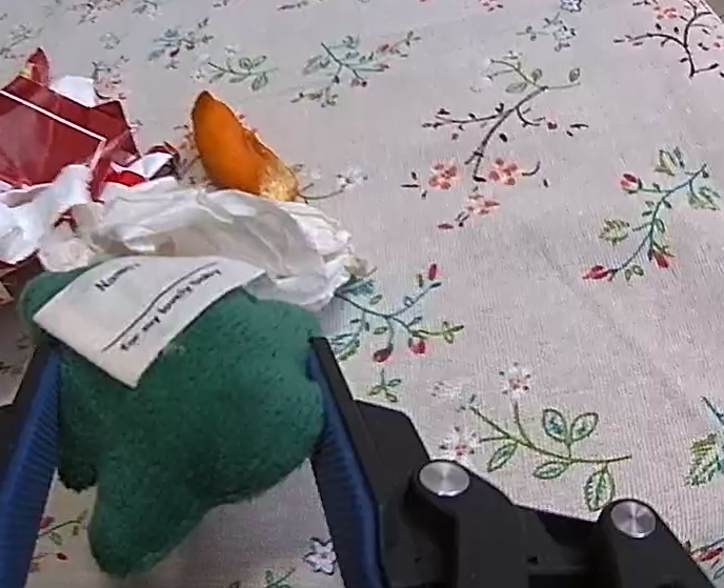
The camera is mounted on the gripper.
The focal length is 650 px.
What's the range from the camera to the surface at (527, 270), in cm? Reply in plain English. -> In this image, the depth of the surface at (527, 270) is roughly 17.3 cm.
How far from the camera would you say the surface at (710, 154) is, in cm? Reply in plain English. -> The surface at (710, 154) has a depth from the camera of 17.3 cm.
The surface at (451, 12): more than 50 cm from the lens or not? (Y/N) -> N
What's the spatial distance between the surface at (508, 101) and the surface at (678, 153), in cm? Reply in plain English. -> In the real scene, the surface at (508, 101) and the surface at (678, 153) are separated by 6.3 cm, point to point.
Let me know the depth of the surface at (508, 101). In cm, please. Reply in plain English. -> From where the picture was taken, the surface at (508, 101) is about 21.1 cm away.
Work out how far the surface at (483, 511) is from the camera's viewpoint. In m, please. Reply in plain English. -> Looking through the camera, the surface at (483, 511) is about 0.079 m away.
